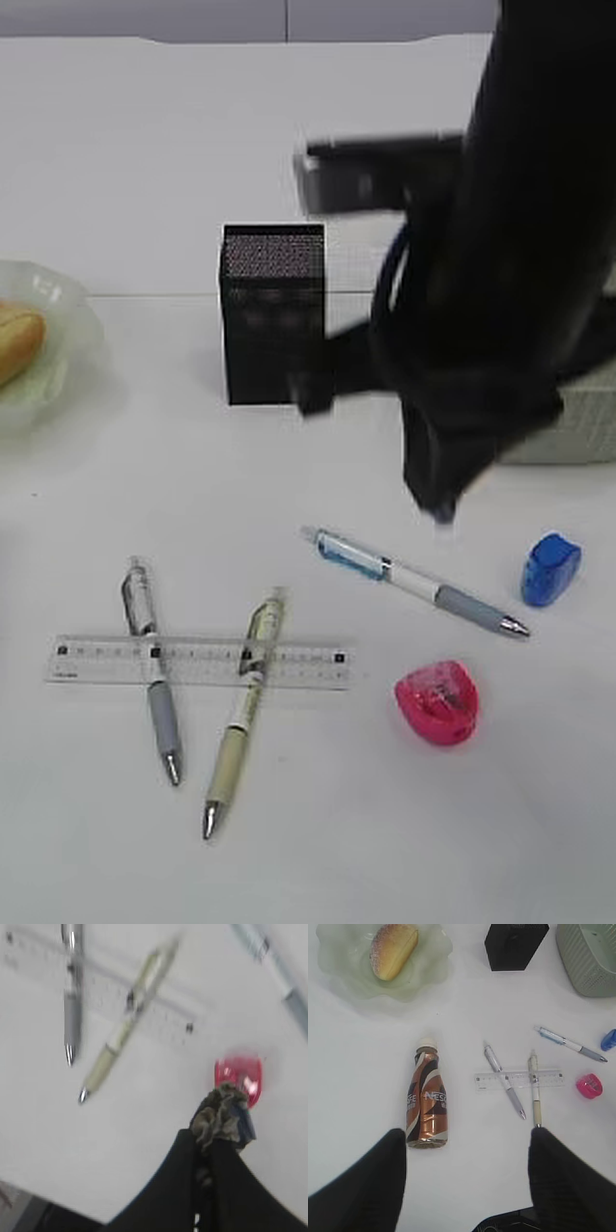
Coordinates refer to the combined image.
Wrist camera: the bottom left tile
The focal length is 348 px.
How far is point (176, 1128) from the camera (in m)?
0.302
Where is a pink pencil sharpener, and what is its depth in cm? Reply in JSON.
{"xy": [238, 1074], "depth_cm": 27.3}
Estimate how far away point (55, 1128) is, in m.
0.313
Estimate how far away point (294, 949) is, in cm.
26.0
